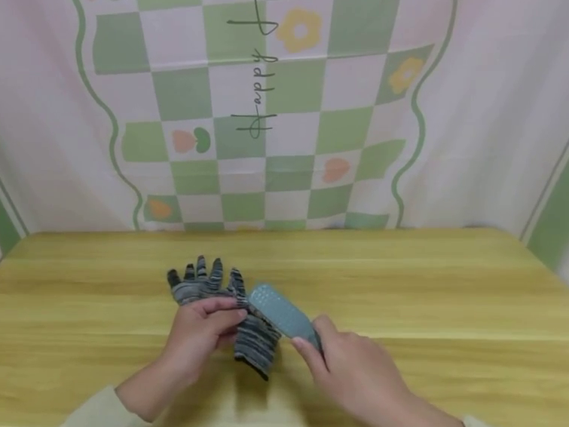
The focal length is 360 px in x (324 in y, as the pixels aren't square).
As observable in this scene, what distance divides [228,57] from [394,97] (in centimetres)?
26.7

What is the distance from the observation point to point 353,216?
0.78 meters

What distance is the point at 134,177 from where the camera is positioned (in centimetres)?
63.1

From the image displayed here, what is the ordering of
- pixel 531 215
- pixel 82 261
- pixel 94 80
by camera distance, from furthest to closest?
1. pixel 531 215
2. pixel 82 261
3. pixel 94 80

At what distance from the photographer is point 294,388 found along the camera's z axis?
0.50m

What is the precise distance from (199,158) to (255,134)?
10.9 centimetres

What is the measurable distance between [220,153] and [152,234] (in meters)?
0.27

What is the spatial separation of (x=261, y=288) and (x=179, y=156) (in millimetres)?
300

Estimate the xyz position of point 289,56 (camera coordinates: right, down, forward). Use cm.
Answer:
(0.8, -24.5, 50.3)

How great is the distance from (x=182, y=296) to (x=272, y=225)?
0.26 m

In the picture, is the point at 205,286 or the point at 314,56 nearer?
the point at 314,56

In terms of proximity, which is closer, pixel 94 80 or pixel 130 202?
pixel 94 80

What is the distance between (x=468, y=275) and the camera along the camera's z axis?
2.291ft

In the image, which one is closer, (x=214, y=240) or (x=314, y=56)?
(x=314, y=56)

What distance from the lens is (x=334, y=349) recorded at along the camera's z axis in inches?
15.51

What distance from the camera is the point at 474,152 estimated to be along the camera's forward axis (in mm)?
670

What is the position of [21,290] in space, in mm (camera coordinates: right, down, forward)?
(-464, 156, 578)

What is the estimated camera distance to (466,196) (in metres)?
0.74

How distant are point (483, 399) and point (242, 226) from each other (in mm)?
464

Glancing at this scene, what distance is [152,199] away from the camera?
683 millimetres

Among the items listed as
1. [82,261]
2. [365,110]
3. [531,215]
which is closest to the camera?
[365,110]

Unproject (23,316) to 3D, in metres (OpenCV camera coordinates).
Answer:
(-0.428, 0.192, 0.541)

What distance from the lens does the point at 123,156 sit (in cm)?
59.3
